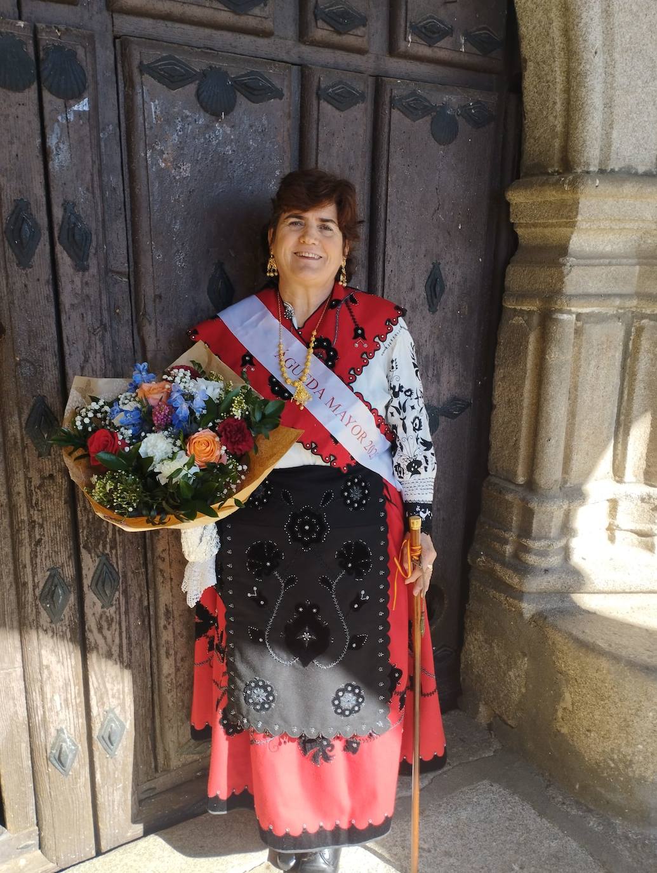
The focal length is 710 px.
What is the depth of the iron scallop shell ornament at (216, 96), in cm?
185.9
